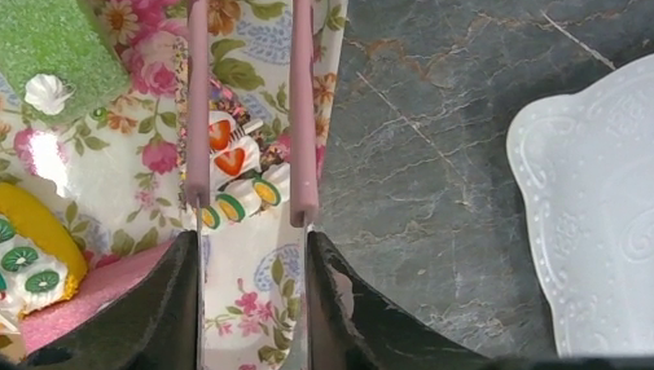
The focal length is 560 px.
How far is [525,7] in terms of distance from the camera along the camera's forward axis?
258 millimetres

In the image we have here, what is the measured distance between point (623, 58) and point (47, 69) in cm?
25.0

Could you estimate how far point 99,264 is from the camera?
0.227 metres

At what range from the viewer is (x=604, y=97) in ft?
0.842

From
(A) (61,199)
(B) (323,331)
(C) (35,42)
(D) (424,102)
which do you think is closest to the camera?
(B) (323,331)

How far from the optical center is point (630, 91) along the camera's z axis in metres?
0.260

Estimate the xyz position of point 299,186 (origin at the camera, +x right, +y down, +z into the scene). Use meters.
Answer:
(-0.007, 0.000, 0.146)

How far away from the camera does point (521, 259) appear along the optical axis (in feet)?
0.922

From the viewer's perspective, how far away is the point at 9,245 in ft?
0.601

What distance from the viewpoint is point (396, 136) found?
254 millimetres

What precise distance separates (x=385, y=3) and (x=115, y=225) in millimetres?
148

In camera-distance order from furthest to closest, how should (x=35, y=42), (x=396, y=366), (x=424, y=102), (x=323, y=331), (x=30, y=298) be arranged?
(x=424, y=102) → (x=30, y=298) → (x=35, y=42) → (x=323, y=331) → (x=396, y=366)

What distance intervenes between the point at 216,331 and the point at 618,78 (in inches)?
8.08

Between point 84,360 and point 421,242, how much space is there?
8.31 inches

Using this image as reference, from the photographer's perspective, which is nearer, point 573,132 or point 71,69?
point 71,69

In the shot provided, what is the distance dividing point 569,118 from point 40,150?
0.223m

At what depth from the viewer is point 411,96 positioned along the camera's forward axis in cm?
25.3

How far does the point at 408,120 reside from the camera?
254 millimetres

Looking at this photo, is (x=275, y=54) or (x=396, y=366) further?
(x=275, y=54)

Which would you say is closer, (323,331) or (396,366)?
(396,366)

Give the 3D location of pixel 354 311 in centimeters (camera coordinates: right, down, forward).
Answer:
(0.4, 2.1, 9.4)

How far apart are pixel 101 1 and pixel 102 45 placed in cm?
4.5

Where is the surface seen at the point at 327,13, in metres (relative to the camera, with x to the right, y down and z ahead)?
(0.000, -0.069, 0.226)
